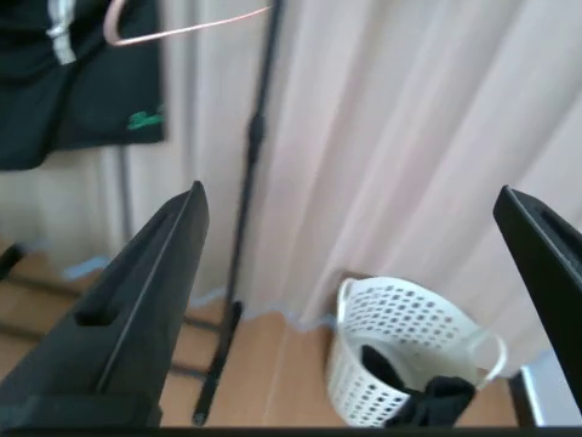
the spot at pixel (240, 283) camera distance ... 1292 mm
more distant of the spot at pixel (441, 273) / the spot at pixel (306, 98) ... The spot at pixel (441, 273)
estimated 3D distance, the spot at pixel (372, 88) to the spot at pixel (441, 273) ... 602 mm
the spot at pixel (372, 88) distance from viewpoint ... 823 mm
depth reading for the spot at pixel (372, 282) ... 1176 mm
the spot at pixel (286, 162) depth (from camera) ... 952 mm
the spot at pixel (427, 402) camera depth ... 903 mm
